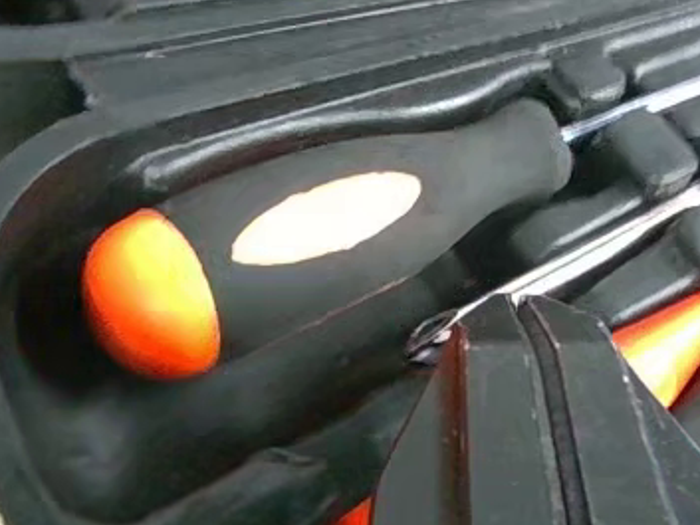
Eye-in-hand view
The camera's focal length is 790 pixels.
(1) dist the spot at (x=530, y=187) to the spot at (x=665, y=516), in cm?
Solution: 8.4 cm
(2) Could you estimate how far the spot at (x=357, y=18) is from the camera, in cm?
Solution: 13.1 cm
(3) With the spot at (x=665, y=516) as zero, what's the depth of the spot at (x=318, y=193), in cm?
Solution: 5.3 cm
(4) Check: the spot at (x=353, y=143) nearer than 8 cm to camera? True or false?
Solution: false
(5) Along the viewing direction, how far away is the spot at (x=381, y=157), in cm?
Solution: 11.9 cm
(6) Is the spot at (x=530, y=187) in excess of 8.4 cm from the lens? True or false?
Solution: true
